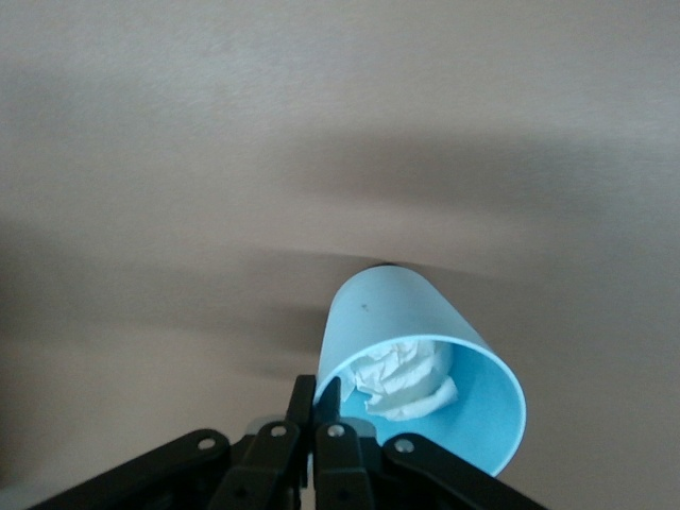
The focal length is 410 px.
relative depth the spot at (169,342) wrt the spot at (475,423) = 2.7 inches
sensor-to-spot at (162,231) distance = 8.4 inches
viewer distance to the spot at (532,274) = 8.3 inches
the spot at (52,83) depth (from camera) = 7.6 inches
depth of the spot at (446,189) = 7.9 inches
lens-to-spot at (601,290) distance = 8.4 inches
